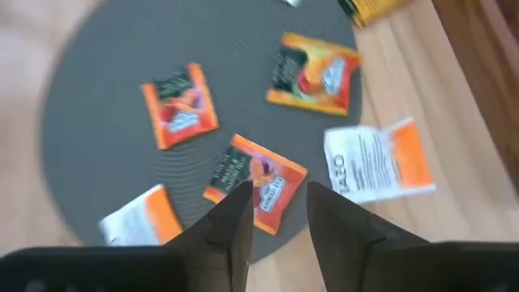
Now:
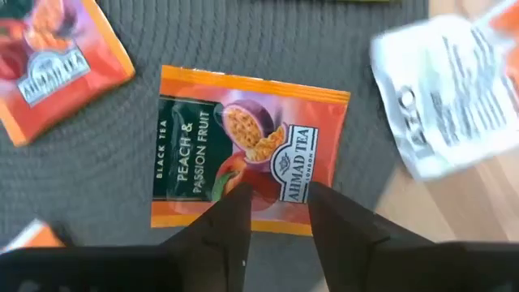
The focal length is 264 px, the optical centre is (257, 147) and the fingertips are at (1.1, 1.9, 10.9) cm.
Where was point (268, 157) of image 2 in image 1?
[261, 185]
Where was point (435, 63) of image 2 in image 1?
[354, 147]
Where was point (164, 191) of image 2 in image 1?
[214, 183]
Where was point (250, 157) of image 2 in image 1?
[254, 183]
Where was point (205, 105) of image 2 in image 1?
[245, 154]
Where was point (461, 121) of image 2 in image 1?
[366, 178]
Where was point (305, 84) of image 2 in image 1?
[288, 159]
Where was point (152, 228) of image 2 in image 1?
[203, 198]
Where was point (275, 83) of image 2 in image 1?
[276, 155]
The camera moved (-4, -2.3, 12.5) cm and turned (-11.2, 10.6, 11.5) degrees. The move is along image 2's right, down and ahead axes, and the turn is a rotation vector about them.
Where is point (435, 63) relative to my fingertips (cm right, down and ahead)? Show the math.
In image 1: (354, 147)
Lens distortion: small
With the camera's turn undone = (354, 147) rotated by (11.2, -10.6, -11.5) degrees = (296, 82)
Parallax in x = 296 - 435 = -139 px
Pixels from centre = 296 - 257 = 39 px
Depth = (focal length * move right - pixels from centre * move ahead) / parallax = (264 * (-4) - 39 * 12.5) / (-139) = (-1056 - 487.5) / (-139) = -1543.5 / (-139) = 11.1 cm
Right of the camera: about 7.6 cm
Down from the camera: about -3.6 cm
Offset = (right, down, depth) - fingertips = (7.6, -3.6, 11.1) - (1.1, 1.9, 10.9) = (6.5, -5.5, 0.2) cm
Would closing now pinch that exact spot? no
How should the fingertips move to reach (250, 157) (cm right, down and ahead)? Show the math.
In image 1: (254, 183)
Lens distortion: small
With the camera's turn undone = (254, 183) rotated by (11.2, -10.6, -11.5) degrees = (207, 136)
Parallax in x = 207 - 250 = -43 px
Pixels from centre = 207 - 257 = -50 px
Depth = (focal length * move right - pixels from centre * move ahead) / parallax = (264 * (-4) - (-50) * 12.5) / (-43) = (-1056 - (-625)) / (-43) = -431 / (-43) = 10.0 cm
Right of the camera = (x - centre x) * depth / focal length = (250 - 257) * 10.0 / 264 = -0.3 cm
Down from the camera = (y - centre y) * depth / focal length = (157 - 147) * 10.0 / 264 = 0.4 cm
Offset = (right, down, depth) - fingertips = (-0.3, 0.4, 10.0) - (1.1, 1.9, 10.9) = (-1.4, -1.5, -0.9) cm
Would closing now pinch that exact spot? maybe
